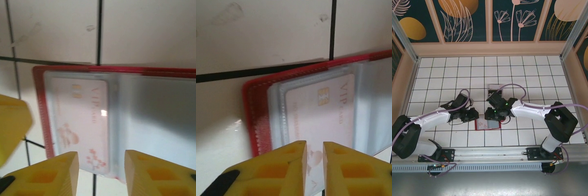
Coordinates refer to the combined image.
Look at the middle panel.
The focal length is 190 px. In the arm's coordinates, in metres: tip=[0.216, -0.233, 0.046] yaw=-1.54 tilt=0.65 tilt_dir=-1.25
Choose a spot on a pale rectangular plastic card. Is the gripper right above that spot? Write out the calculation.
Pale rectangular plastic card: pixel (320, 109)
Going straight down, the gripper lands at: (286, 126)
Offset right in the picture ≈ 0.025 m
Offset up in the picture ≈ 0.005 m
Picture right, in the arm's axes = (cos(yaw), sin(yaw)) = (cos(-1.54), sin(-1.54)) = (0.031, -1.000)
Picture up, in the arm's axes = (-sin(yaw), cos(yaw)) = (1.000, 0.031)
Move = offset right × picture right + offset up × picture up = 0.025 × (0.031, -1.000) + 0.005 × (1.000, 0.031) = (0.006, -0.025) m
Target = tip + move = (0.216, -0.233) + (0.006, -0.025) = (0.222, -0.258) m
Length of the move = √(0.006² + (-0.025)²) = 0.026 m
Lined up (within 0.02 m)? 0.026 ≥ 0.02, so no
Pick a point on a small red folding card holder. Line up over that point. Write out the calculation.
Small red folding card holder: pixel (257, 109)
Going straight down, the gripper lands at: (286, 126)
Offset right in the picture ≈ -0.017 m
Offset up in the picture ≈ 0.016 m
Picture right, in the arm's axes = (cos(yaw), sin(yaw)) = (cos(-1.54), sin(-1.54)) = (0.031, -1.000)
Picture up, in the arm's axes = (-sin(yaw), cos(yaw)) = (1.000, 0.031)
Move = offset right × picture right + offset up × picture up = -0.017 × (0.031, -1.000) + 0.016 × (1.000, 0.031) = (0.015, 0.017) m
Target = tip + move = (0.216, -0.233) + (0.015, 0.017) = (0.231, -0.216) m
Length of the move = √(0.015² + 0.017²) = 0.023 m
Lined up before the move (within 0.02 m)? 0.023 ≥ 0.02, so no
